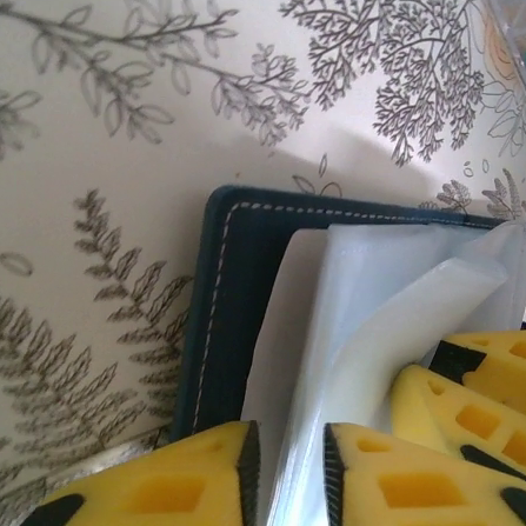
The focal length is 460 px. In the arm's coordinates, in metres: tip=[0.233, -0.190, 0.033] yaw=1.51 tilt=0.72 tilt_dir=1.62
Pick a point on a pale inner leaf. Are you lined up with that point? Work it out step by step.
Pale inner leaf: pixel (283, 345)
Going straight down, the gripper lands at: (258, 415)
Error right in the image ≈ 0.007 m
Error up in the image ≈ 0.015 m
Image right, in the arm's axes = (cos(yaw), sin(yaw)) = (cos(1.51), sin(1.51)) = (0.061, 0.998)
Image up, in the arm's axes = (-sin(yaw), cos(yaw)) = (-0.998, 0.061)
Move = error right × image right + error up × image up = 0.007 × (0.061, 0.998) + 0.015 × (-0.998, 0.061) = (-0.015, 0.008) m
Target = tip + move = (0.233, -0.190) + (-0.015, 0.008) = (0.218, -0.182) m
Length of the move = √((-0.015)² + 0.008²) = 0.017 m
Lined up (within 0.02 m)? 0.017 < 0.02, so yes
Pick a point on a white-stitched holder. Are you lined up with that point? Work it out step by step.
White-stitched holder: pixel (227, 310)
Going straight down, the gripper lands at: (258, 415)
Error right in the image ≈ -0.006 m
Error up in the image ≈ 0.028 m
Image right, in the arm's axes = (cos(yaw), sin(yaw)) = (cos(1.51), sin(1.51)) = (0.061, 0.998)
Image up, in the arm's axes = (-sin(yaw), cos(yaw)) = (-0.998, 0.061)
Move = error right × image right + error up × image up = -0.006 × (0.061, 0.998) + 0.028 × (-0.998, 0.061) = (-0.028, -0.004) m
Target = tip + move = (0.233, -0.190) + (-0.028, -0.004) = (0.205, -0.194) m
Length of the move = √((-0.028)² + (-0.004)²) = 0.028 m
Lined up (within 0.02 m)? 0.028 ≥ 0.02, so no
